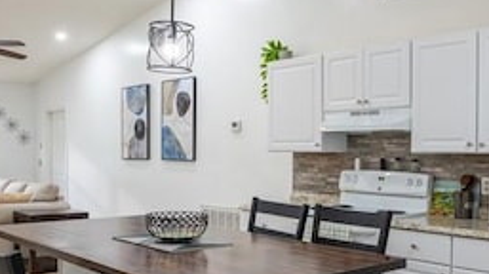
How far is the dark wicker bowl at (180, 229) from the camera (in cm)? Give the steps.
Opposite edges: (145, 226), (208, 226)
Physical span ≈ 27.8 cm
Span in the image = 208 - 145 = 63 px
Focal length ≈ 570 px
Distance = focal length * physical span / span in the image = 570 * 27.8 / 63 = 251.5 cm
